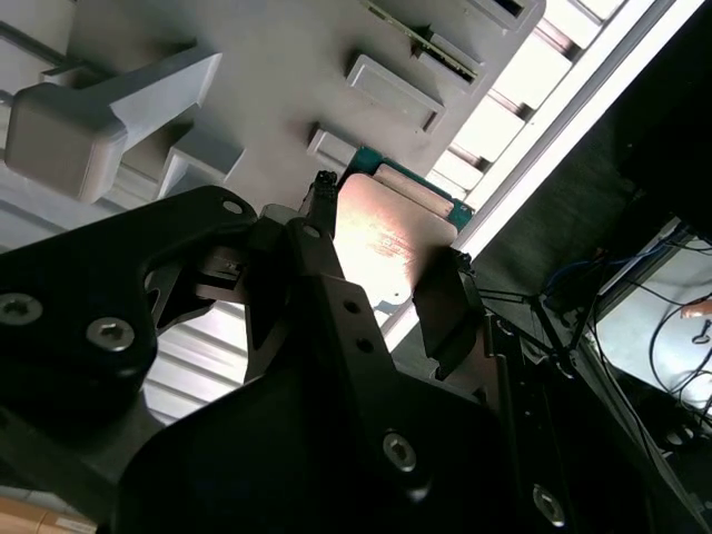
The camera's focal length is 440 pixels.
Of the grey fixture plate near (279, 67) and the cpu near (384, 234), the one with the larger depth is the grey fixture plate.
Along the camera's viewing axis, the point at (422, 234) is 5.7 inches out.
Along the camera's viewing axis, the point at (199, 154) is 9.8 inches out.
